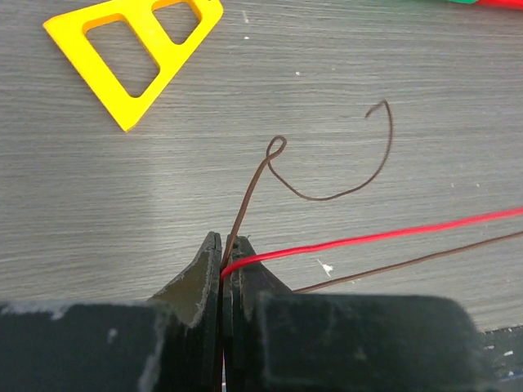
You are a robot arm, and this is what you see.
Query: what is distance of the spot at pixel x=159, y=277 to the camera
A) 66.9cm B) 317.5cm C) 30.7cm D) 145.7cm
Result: C
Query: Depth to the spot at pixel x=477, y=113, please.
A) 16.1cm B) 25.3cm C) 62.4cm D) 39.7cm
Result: D
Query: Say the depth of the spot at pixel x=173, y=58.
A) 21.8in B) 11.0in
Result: B
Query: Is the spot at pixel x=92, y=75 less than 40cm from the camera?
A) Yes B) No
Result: A
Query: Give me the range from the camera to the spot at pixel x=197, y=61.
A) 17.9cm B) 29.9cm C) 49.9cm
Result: B
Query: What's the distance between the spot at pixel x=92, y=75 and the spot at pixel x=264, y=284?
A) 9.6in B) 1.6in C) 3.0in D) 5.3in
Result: A
